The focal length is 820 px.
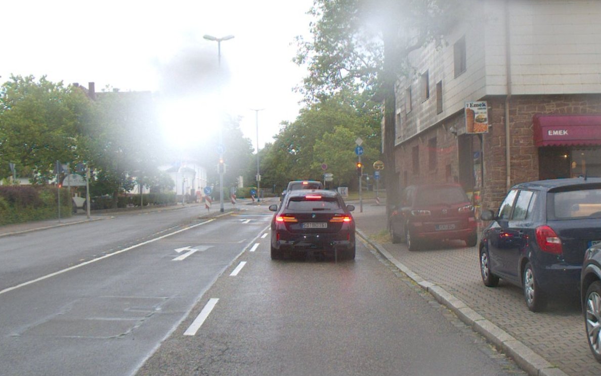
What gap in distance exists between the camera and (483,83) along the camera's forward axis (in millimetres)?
23582

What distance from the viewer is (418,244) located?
1912 cm

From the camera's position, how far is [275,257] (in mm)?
17378

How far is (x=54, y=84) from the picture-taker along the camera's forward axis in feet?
245

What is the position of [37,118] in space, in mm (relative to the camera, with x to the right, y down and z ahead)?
(-22920, -5811, 71880)

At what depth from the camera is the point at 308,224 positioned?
17358 mm

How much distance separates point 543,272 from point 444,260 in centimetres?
772

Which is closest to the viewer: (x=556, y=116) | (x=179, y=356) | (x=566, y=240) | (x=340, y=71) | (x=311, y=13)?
(x=179, y=356)

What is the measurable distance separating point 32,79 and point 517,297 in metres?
72.1

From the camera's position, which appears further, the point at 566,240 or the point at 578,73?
the point at 578,73

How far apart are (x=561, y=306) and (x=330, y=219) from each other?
8564 millimetres

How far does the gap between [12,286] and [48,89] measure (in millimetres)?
65563

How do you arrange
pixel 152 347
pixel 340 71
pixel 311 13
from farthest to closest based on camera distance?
pixel 340 71
pixel 311 13
pixel 152 347

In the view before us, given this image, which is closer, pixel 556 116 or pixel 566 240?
pixel 566 240

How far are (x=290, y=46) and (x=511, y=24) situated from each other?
6555 millimetres

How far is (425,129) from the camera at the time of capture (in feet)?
108

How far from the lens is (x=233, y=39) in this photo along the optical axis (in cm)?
5056

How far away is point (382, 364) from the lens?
23.6 ft

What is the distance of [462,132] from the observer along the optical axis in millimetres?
27494

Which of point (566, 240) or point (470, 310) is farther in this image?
point (470, 310)

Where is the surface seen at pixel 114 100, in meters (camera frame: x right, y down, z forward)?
(-17.25, -7.67, 76.08)

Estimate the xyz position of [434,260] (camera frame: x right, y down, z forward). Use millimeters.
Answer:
(2810, 1453, 17074)

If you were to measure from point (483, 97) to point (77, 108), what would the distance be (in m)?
58.1
